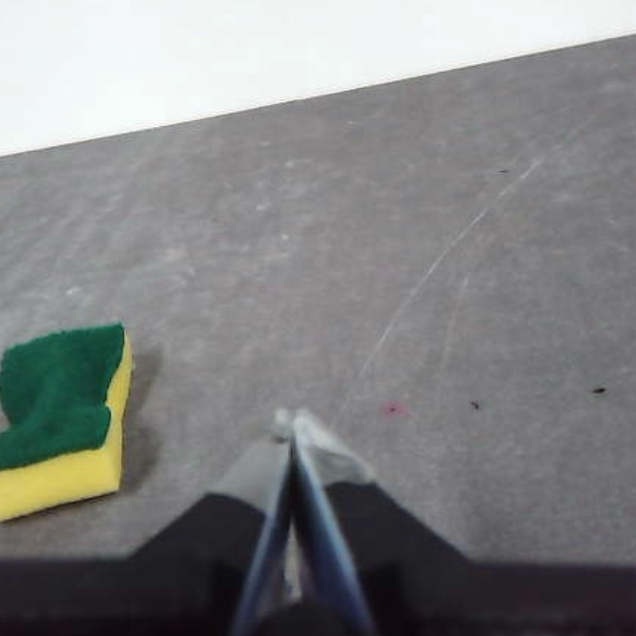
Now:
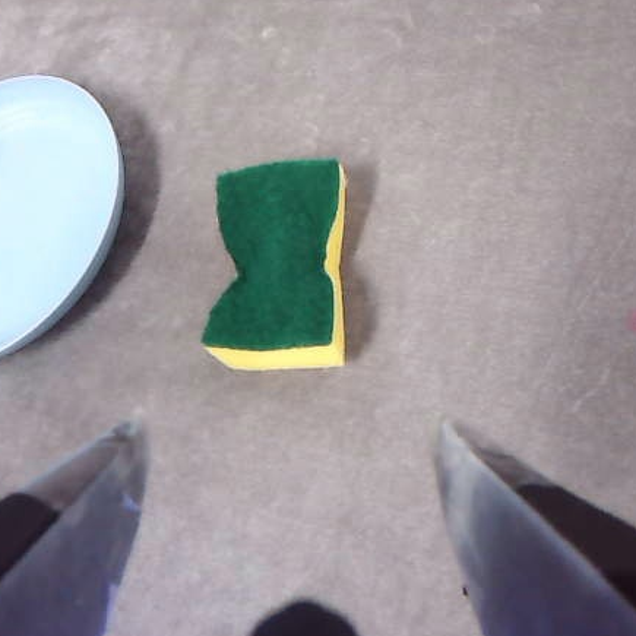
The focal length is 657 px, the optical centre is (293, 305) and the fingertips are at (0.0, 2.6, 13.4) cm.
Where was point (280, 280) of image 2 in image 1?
[55, 406]
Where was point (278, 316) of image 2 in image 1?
[48, 429]
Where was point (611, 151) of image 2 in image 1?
[350, 315]
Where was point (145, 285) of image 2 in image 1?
out of view
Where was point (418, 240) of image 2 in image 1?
[199, 391]
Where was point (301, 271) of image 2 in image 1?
[80, 399]
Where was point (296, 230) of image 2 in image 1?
[77, 372]
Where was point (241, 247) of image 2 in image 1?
[19, 399]
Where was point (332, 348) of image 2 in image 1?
[105, 454]
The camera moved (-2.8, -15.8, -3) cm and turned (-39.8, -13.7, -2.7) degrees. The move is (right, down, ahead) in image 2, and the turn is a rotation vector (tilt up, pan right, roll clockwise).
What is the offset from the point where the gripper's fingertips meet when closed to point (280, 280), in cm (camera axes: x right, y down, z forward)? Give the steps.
In image 1: (55, 406)
Lens distortion: small
Without the rotation = (55, 406) rotated by (39.8, 13.7, 2.7) degrees = (212, -94)
Shift in y = -94 - 280 = -374 px
Pixels from centre = -94 - 305 = -399 px
Depth = (focal length × move down - pixels from centre × move ahead) / shift = (657 × (-15.8) - (-399) × (-3)) / (-374) = (-10380.6 - 1197) / (-374) = -11577.6 / (-374) = 31.0 cm
Right of the camera = (x - centre x) × depth / focal length = (280 - 293) × 31.0 / 657 = -0.6 cm
Down from the camera = (y - centre y) × depth / focal length = (280 - 305) × 31.0 / 657 = -1.2 cm
From the fingertips = (right, down, depth) - fingertips = (-0.6, -1.2, 31.0) - (0.0, 2.6, 13.4) = (-0.6, -3.8, 17.6) cm
Would closing now pinch that exact spot? no
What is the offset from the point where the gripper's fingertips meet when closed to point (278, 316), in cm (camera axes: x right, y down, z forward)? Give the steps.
In image 1: (48, 429)
Lens distortion: small
Without the rotation = (48, 429) rotated by (39.8, 13.7, 2.7) degrees = (208, -65)
Shift in y = -65 - 316 = -381 px
Pixels from centre = -65 - 305 = -370 px
Depth = (focal length × move down - pixels from centre × move ahead) / shift = (657 × (-15.8) - (-370) × (-3)) / (-381) = (-10380.6 - 1110) / (-381) = -11490.6 / (-381) = 30.2 cm
Right of the camera = (x - centre x) × depth / focal length = (278 - 293) × 30.2 / 657 = -0.7 cm
Down from the camera = (y - centre y) × depth / focal length = (316 - 305) × 30.2 / 657 = 0.5 cm
From the fingertips = (right, down, depth) - fingertips = (-0.7, 0.5, 30.2) - (0.0, 2.6, 13.4) = (-0.7, -2.1, 16.8) cm
Would closing now pinch that exact spot? no
